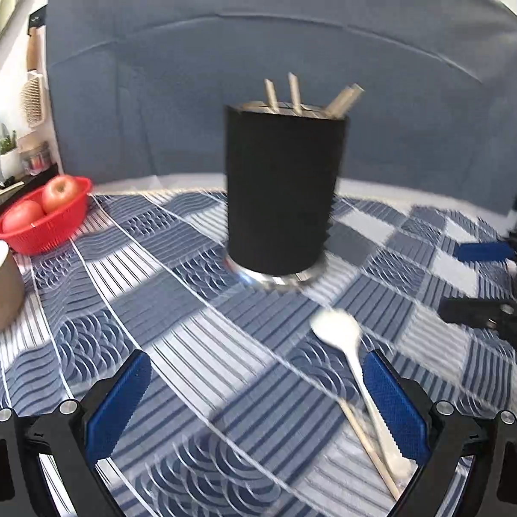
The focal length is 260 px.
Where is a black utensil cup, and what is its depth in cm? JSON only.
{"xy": [281, 192], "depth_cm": 19.5}
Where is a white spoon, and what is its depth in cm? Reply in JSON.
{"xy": [346, 347], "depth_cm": 19.4}
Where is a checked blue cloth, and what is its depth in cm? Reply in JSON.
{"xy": [179, 342], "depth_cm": 20.4}
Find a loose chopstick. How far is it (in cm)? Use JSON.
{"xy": [367, 445], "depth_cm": 14.0}
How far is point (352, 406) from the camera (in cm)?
16.5
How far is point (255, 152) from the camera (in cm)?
17.9
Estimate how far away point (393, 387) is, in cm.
8.1
